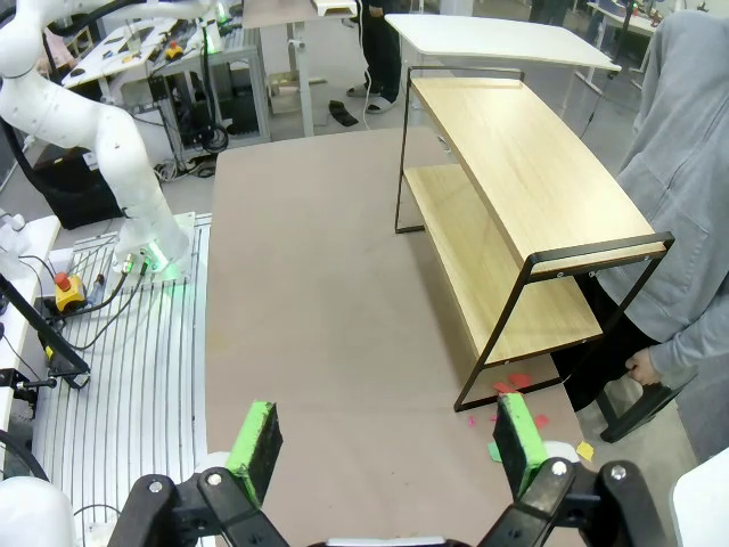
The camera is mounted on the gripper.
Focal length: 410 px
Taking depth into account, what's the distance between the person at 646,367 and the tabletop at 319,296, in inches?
About 27.9 in, straight-line.
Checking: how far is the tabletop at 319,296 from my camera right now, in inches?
The tabletop at 319,296 sits about 29.7 in away.
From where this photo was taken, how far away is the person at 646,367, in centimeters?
Close to 72.3 cm.
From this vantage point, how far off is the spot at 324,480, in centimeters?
It's roughly 55.6 cm from the lens.
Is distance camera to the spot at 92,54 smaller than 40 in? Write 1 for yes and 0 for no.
0
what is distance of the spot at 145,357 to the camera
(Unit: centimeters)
Depth: 82.5 cm.
